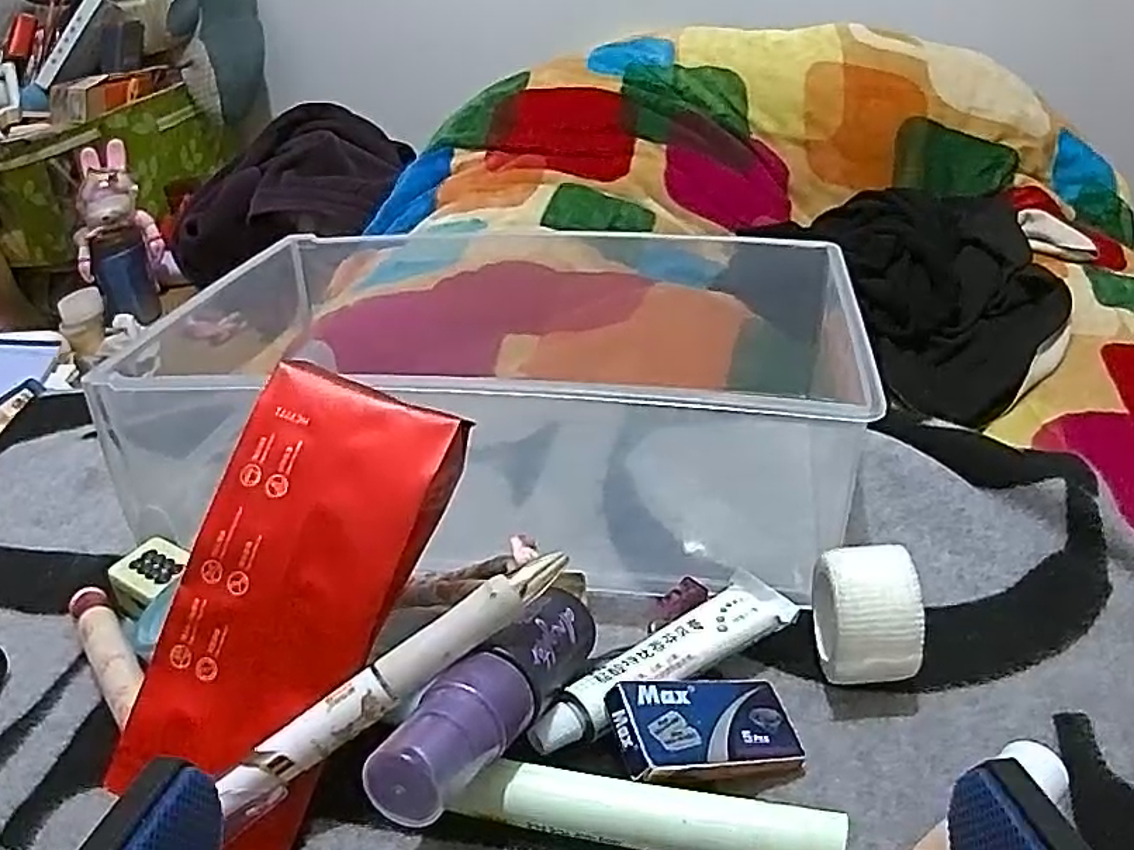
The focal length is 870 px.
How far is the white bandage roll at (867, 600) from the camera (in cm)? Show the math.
True size ≈ 3.8 cm
Opposite edges: (862, 545), (875, 684)
Size in pixels = √((875 - 862)² + (684 - 545)²) = 140 px
Distance = focal length × true size / size in pixels = 870 × 3.8 / 140 = 23.6 cm
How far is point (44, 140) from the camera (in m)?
1.457
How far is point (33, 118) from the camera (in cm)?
148.1
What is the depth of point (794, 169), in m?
0.854
